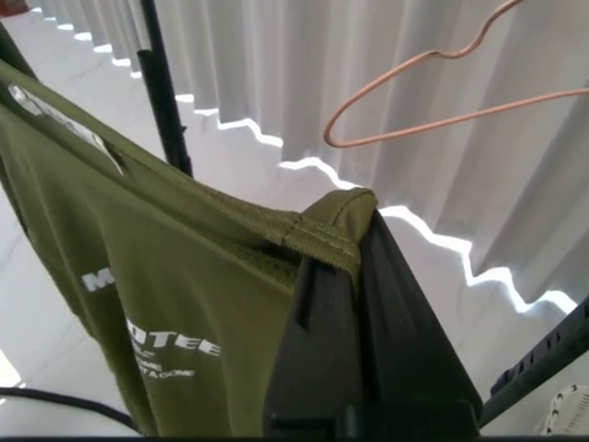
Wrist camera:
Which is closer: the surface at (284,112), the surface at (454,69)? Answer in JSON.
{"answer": "surface at (454,69)"}

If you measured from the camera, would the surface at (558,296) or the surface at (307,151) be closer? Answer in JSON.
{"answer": "surface at (558,296)"}

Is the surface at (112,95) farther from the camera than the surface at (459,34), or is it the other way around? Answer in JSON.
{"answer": "surface at (112,95)"}

